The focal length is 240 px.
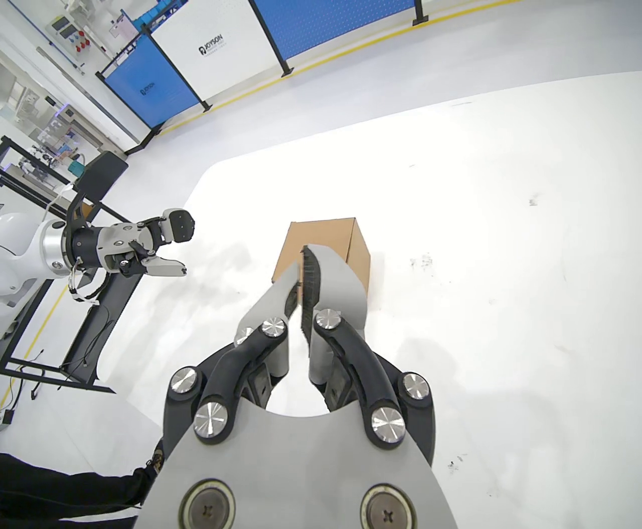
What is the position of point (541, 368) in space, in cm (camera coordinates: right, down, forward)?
(20.8, 8.9, 18.3)

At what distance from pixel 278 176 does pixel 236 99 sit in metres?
3.03

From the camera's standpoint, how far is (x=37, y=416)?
5.228ft

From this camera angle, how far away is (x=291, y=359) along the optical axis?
0.981ft

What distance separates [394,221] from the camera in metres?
0.32

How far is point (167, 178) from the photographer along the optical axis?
2.54 meters

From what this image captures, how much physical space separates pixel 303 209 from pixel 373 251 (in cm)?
16.0

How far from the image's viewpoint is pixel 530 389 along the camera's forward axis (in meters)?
0.18

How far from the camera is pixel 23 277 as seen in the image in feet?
0.98

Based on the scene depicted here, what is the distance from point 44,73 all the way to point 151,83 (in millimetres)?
1187

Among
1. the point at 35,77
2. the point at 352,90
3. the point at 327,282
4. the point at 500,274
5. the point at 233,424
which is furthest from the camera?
the point at 35,77

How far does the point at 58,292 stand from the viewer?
2.43 meters

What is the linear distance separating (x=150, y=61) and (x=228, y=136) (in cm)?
153.3

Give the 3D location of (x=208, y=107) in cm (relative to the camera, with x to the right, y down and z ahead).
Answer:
(-114.3, -201.1, 307.3)

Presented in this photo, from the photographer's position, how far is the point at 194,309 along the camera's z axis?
1.410 feet

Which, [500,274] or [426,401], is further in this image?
[500,274]

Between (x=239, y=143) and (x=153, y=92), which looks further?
(x=153, y=92)
